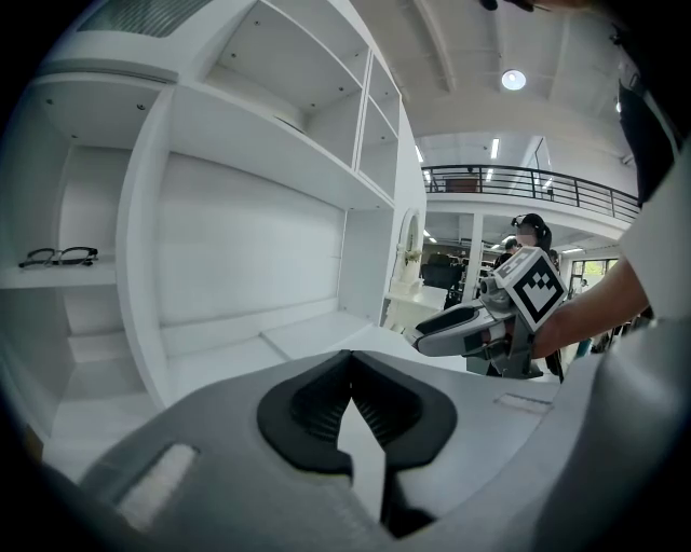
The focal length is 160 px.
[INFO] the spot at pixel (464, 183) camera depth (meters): 3.4
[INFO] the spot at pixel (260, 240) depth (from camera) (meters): 0.5
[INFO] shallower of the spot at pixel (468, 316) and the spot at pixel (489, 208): spot at pixel (468, 316)
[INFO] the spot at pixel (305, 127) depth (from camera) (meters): 0.5
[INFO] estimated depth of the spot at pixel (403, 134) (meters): 1.2
